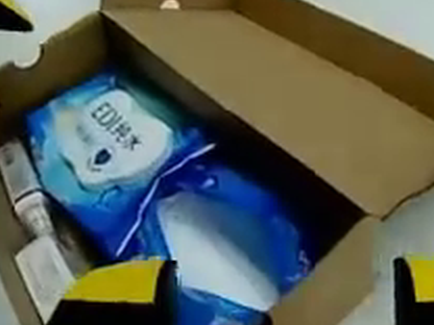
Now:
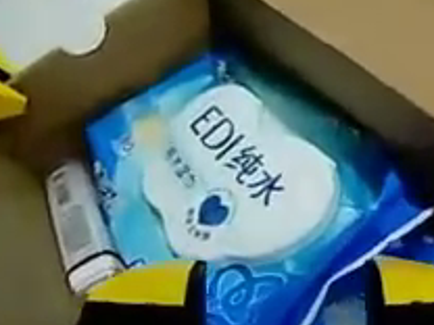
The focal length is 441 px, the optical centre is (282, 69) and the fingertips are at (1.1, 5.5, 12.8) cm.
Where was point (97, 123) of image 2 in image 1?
[32, 113]
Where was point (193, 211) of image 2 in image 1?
[91, 158]
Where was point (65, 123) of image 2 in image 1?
[11, 113]
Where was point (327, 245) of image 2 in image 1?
[159, 166]
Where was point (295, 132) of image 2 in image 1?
[152, 115]
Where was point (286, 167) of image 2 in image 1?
[144, 132]
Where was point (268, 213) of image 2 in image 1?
[132, 155]
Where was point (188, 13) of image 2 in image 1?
[92, 44]
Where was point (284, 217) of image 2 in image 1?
[141, 157]
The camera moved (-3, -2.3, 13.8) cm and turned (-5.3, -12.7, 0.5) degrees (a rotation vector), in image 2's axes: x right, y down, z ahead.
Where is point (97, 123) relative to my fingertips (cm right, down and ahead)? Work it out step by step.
Match in image 1: (32, 113)
Lens distortion: too large to triangulate
Depth ≈ 23.7 cm
Right of the camera ≈ -10.7 cm
Down from the camera ≈ 3.1 cm
Offset = (right, down, depth) − fingertips = (-10.7, 3.1, 23.7) − (1.1, 5.5, 12.8) = (-11.8, -2.4, 10.9) cm
Between the fingers? no
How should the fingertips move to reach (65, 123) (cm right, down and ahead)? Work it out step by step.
Match in image 1: (11, 113)
Lens distortion: too large to triangulate
Depth ≈ 22.9 cm
Right of the camera ≈ -12.4 cm
Down from the camera ≈ 3.1 cm
Offset = (right, down, depth) − fingertips = (-12.4, 3.1, 22.9) − (1.1, 5.5, 12.8) = (-13.5, -2.4, 10.1) cm
Between the fingers? no
